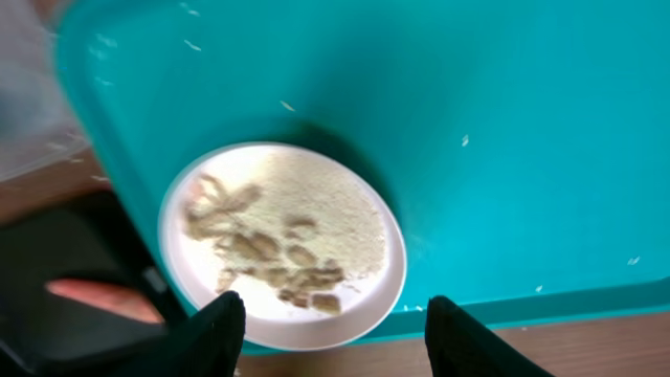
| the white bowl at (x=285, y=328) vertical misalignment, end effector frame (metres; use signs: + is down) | 0.171 |
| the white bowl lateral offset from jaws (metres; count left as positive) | 0.044 |
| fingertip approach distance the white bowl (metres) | 0.145 |
